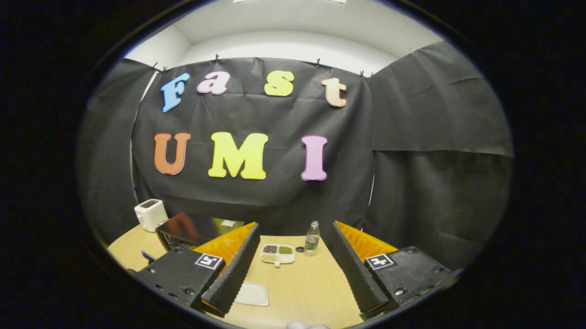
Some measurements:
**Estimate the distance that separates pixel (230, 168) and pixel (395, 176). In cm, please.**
98 cm

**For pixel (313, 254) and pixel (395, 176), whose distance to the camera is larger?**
Pixel (395, 176)

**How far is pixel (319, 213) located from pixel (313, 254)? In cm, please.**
34 cm

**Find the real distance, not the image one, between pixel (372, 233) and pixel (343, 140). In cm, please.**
78 cm

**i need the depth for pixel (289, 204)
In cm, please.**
86 cm

